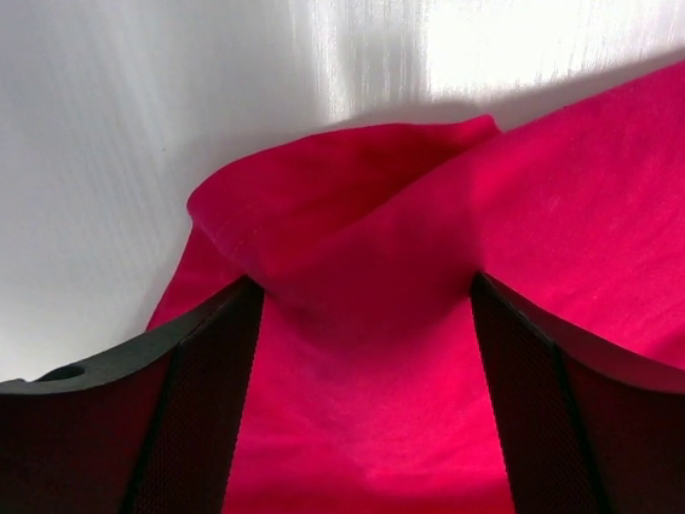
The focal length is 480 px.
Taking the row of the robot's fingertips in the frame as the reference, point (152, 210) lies above it.
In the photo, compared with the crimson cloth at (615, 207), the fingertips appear lower.
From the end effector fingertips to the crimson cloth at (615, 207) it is 3.3 in.
